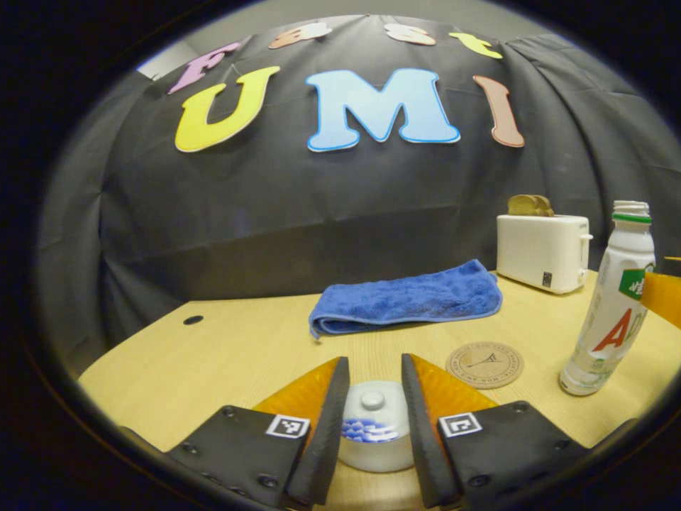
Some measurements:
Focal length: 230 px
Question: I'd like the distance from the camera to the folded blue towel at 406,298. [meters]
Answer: Close to 0.413 meters.

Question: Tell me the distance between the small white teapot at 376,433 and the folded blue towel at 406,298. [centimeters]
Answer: Best guess: 36.0 centimeters.

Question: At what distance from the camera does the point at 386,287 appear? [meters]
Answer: The camera is 0.521 meters from the point at 386,287.

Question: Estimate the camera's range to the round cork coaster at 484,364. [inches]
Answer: 7.8 inches or so.

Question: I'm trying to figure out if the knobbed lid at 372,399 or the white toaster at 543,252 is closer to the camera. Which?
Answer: Looks like the knobbed lid.

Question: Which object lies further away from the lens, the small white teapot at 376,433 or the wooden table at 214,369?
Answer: The wooden table, it's more distant.

